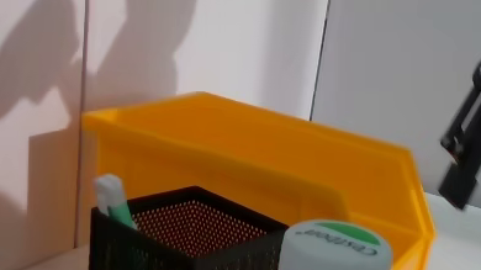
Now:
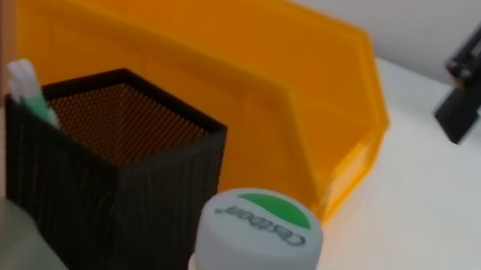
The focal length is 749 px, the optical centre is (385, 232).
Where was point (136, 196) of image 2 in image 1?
out of view
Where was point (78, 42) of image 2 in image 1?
[151, 172]
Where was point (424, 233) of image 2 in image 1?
out of view
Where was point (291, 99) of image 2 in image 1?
[344, 201]
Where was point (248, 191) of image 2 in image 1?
[322, 220]
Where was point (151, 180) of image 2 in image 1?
out of view
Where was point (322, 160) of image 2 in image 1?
out of view
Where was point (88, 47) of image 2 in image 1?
[159, 176]
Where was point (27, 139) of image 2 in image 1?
[111, 245]
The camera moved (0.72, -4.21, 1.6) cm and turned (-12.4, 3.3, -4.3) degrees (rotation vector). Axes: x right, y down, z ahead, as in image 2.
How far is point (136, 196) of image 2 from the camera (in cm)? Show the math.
In image 1: out of view, so can't triangulate
Depth ≈ 33.4 cm
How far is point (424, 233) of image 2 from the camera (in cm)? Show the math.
In image 1: out of view, so can't triangulate
Depth ≈ 55.5 cm
